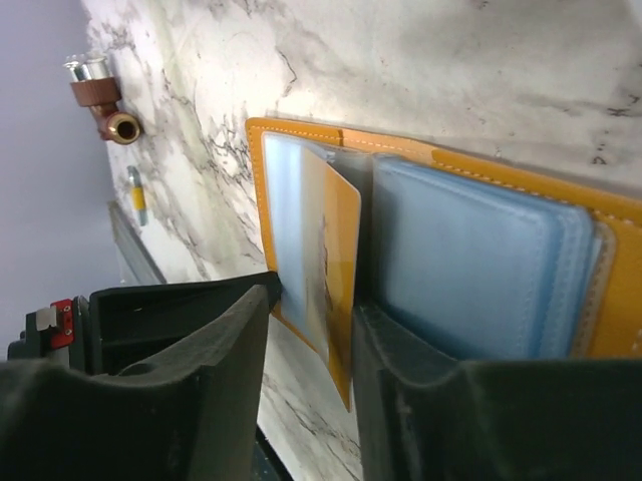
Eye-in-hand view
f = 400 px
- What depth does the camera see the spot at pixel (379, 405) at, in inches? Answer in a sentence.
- In this image, the depth of the spot at pixel (379, 405) is roughly 2.8 inches.
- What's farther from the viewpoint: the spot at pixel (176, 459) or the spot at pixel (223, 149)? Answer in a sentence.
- Between the spot at pixel (176, 459) and the spot at pixel (223, 149), the more distant from the lens is the spot at pixel (223, 149).
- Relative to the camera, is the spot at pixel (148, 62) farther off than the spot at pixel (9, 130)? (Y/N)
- N
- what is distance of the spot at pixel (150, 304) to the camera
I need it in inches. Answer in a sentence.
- The distance between the lens and the spot at pixel (150, 304) is 6.8 inches.
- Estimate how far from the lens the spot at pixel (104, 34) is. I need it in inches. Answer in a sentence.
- Relative to the camera, the spot at pixel (104, 34) sits at a depth of 14.4 inches.
